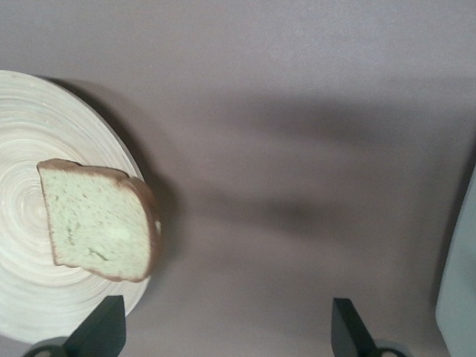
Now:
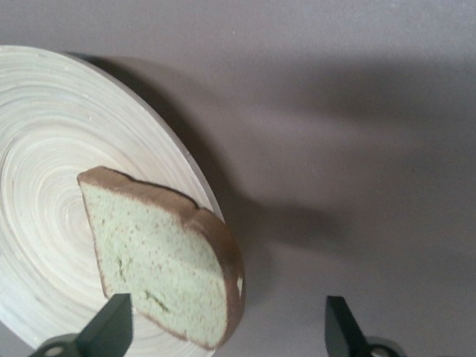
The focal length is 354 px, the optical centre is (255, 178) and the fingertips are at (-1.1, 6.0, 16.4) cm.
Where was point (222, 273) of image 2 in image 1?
[145, 215]
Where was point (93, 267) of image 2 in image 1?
[43, 246]
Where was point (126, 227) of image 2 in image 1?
[76, 197]
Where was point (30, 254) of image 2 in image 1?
out of view
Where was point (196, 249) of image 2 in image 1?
[127, 201]
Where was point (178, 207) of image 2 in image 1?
[115, 174]
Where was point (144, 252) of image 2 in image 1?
[89, 215]
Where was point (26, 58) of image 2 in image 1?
[1, 78]
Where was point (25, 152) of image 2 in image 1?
out of view
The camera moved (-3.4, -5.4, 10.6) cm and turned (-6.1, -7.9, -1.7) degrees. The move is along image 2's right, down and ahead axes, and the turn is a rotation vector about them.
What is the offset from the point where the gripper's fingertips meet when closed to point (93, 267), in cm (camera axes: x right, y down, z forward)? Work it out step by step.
Match in image 1: (43, 246)
Lens distortion: small
With the camera's turn undone = (43, 246) rotated by (6.1, 7.9, 1.7) degrees = (106, 199)
Disparity in y = 199 - 267 = -68 px
Pixels from centre = 199 - 178 = 21 px
Depth = (focal length × move down - pixels from centre × move ahead) / disparity = (354 × (-5.4) - 21 × 10.6) / (-68) = (-1911.6 - 222.6) / (-68) = -2134.2 / (-68) = 31.4 cm
Right of the camera ≈ -14.5 cm
Down from the camera ≈ 8.0 cm
From the fingertips = (right, down, depth) - fingertips = (-14.5, 8.0, 31.4) - (-1.1, 6.0, 16.4) = (-13.4, 2.0, 15.0) cm
Between the fingers? no
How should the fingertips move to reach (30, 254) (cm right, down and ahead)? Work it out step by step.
Match in image 1: out of view, so can't triangulate
Depth ≈ 33.4 cm
Right of the camera ≈ -21.5 cm
Down from the camera ≈ 7.3 cm
From the fingertips = (right, down, depth) - fingertips = (-21.5, 7.3, 33.4) - (-1.1, 6.0, 16.4) = (-20.4, 1.3, 17.0) cm
Between the fingers? no
